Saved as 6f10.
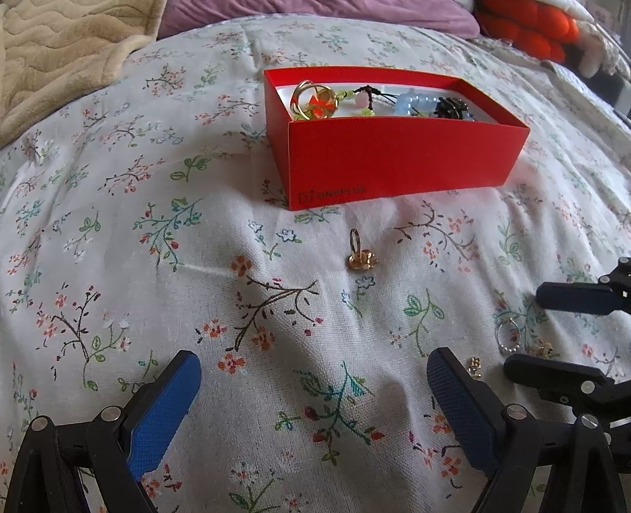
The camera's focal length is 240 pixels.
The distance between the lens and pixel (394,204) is 17.3 cm.
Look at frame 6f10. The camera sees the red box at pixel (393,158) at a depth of 15.3 cm.
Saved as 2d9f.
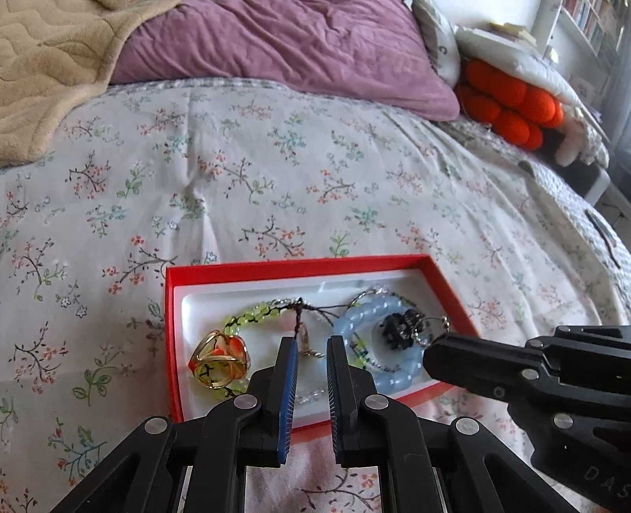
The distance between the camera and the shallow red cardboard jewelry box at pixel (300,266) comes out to 17.1 cm.
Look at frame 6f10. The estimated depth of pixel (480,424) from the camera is 6.6 cm.
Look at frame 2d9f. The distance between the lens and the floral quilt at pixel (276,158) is 30.3 cm.
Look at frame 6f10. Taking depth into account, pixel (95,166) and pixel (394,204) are 25.0 cm apart.
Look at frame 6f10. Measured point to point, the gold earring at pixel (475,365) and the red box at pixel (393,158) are 11.8 cm apart.
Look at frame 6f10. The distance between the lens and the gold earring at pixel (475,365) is 11.7 cm.
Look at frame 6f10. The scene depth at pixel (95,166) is 19.1 cm.
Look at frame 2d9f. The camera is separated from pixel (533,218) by 40.2 cm.
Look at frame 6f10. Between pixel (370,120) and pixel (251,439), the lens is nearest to pixel (251,439).
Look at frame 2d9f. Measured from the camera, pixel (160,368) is 15.1 cm away.
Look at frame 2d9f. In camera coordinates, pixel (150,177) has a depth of 24.9 cm.
